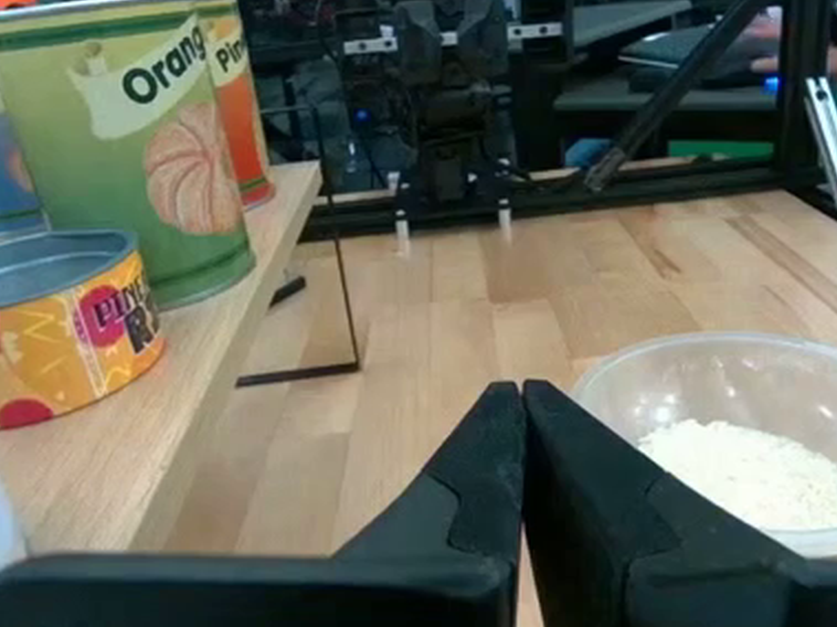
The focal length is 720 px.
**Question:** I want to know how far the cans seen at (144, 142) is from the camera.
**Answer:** I'd say 22.4 cm.

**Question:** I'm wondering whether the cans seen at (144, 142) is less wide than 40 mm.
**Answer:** no

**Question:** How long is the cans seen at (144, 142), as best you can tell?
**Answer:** I'd say 9.7 cm.

